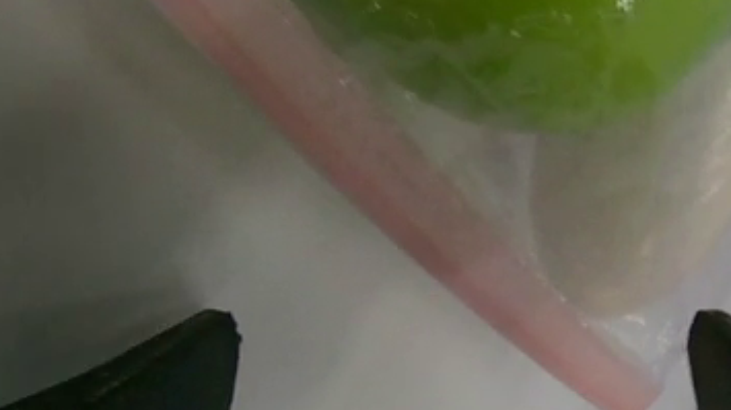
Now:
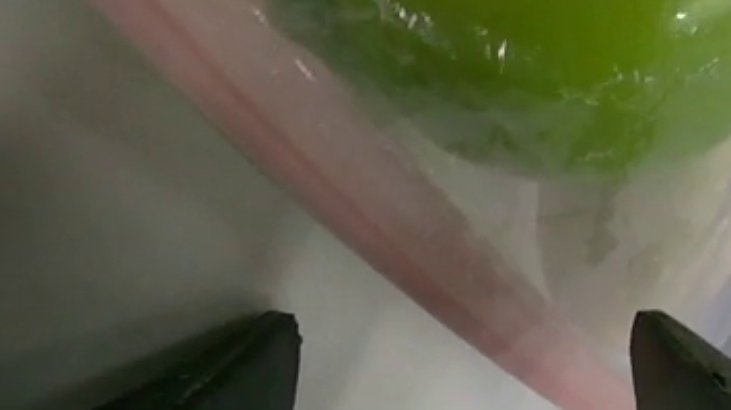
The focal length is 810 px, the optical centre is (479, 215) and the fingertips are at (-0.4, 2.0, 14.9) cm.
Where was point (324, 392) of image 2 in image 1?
[312, 368]
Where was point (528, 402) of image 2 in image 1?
[538, 380]
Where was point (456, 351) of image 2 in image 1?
[460, 320]
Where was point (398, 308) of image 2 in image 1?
[401, 274]
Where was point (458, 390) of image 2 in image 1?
[464, 361]
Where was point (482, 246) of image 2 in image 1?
[460, 196]
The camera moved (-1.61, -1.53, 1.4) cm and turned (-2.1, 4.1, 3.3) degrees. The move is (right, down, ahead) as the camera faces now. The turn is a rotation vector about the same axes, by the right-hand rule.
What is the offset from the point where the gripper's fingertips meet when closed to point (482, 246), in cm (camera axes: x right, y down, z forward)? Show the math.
In image 1: (460, 196)
Lens distortion: small
With the camera's turn undone = (460, 196) rotated by (2.1, -4.1, -3.3) degrees = (400, 169)
Shift in x = 400 - 482 = -82 px
Pixels from centre = 400 - 479 = -79 px
Depth = (focal length × move right - pixels from centre × move ahead) / shift = (810 × (-1.61) - (-79) × 1.4) / (-82) = (-1304.1 - (-110.6)) / (-82) = -1193.5 / (-82) = 14.6 cm
Right of the camera = (x - centre x) × depth / focal length = (482 - 479) × 14.6 / 810 = 0.1 cm
Down from the camera = (y - centre y) × depth / focal length = (246 - 215) × 14.6 / 810 = 0.6 cm
From the fingertips = (right, down, depth) - fingertips = (0.1, 0.6, 14.6) - (-0.4, 2.0, 14.9) = (0.5, -1.4, -0.3) cm
Between the fingers? maybe
